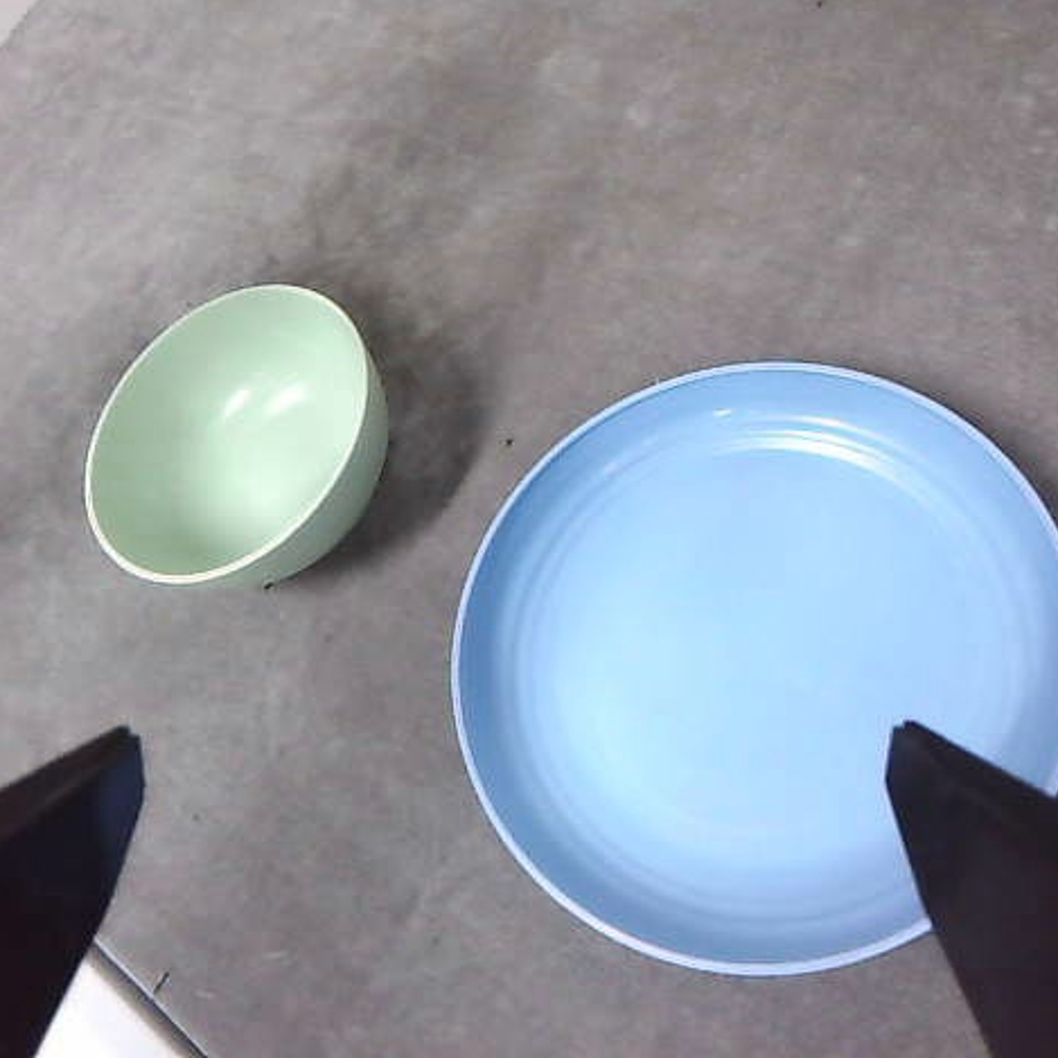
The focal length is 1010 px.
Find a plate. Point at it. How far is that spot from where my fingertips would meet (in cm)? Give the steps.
Where the fingertips would meet: pixel (522, 758), depth ≈ 12.3 cm
Plate: pixel (768, 664), depth ≈ 34.0 cm
Ahead = object depth - fingertip depth = 34.0 - 12.3 = 21.7 cm
Right of the fingertips ≈ 8.4 cm
Down from the fingertips ≈ 2.1 cm
Straight-line distance = √(ahead² + right² + down²) = √(21.7² + 8.4² + 2.1²) = 23.4 cm
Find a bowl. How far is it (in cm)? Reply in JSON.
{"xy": [237, 434], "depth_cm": 46.8}
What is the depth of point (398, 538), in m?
0.425
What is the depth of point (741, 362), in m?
0.395
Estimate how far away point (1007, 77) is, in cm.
39.9
